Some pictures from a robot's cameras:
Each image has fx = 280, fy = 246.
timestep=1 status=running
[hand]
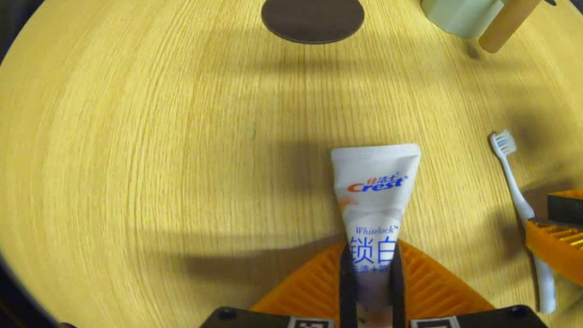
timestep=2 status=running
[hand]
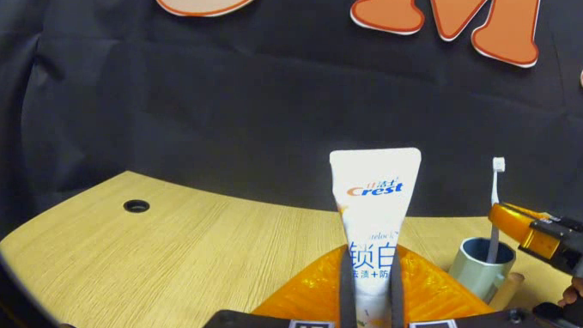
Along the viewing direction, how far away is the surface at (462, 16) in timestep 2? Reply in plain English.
It's roughly 339 mm from the lens.
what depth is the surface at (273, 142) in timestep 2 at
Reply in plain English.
That's 529 mm.
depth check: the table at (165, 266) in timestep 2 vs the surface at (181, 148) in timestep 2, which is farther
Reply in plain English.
That's the surface at (181, 148) in timestep 2.
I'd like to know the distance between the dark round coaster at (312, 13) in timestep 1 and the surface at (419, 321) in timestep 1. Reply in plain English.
Around 267 mm.
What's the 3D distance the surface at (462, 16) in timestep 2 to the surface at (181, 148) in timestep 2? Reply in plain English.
They're about 632 mm apart.
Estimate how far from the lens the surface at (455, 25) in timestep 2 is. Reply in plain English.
Looks like 351 mm.
